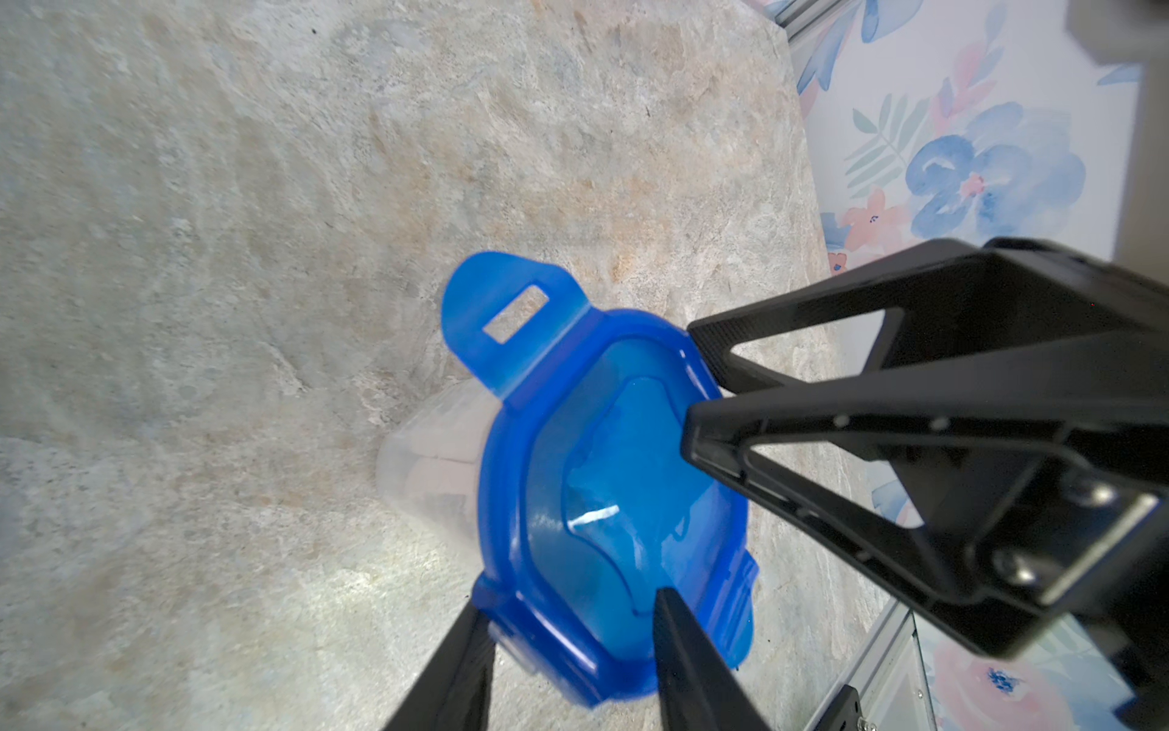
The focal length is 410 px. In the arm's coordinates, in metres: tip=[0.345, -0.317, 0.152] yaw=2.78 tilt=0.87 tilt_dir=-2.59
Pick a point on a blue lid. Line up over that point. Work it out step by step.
Blue lid: pixel (607, 480)
Spot straight below the gripper: (576, 603)
Error right in the image ≈ 0.007 m
Error up in the image ≈ 0.026 m
Image right, in the arm's axes = (cos(yaw), sin(yaw)) = (cos(2.78), sin(2.78)) = (-0.935, 0.354)
Image up, in the arm's axes = (-sin(yaw), cos(yaw)) = (-0.354, -0.935)
Move = error right × image right + error up × image up = 0.007 × (-0.935, 0.354) + 0.026 × (-0.354, -0.935) = (-0.016, -0.022) m
New position = tip + move = (0.345, -0.317) + (-0.016, -0.022) = (0.329, -0.339) m
Length of the move = √((-0.016)² + (-0.022)²) = 0.027 m
Lined up before moving (within 0.02 m)? 0.027 ≥ 0.02, so no
